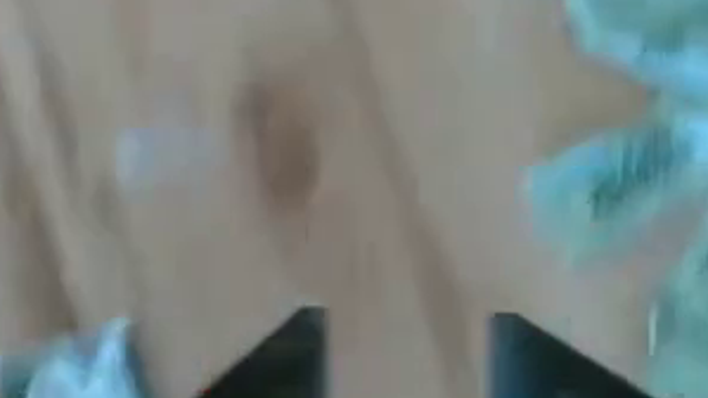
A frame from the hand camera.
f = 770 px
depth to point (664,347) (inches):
8.5
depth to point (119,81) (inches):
8.1
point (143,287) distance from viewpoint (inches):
8.1
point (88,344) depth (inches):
8.0
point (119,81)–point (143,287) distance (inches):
2.2
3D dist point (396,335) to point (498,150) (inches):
2.3
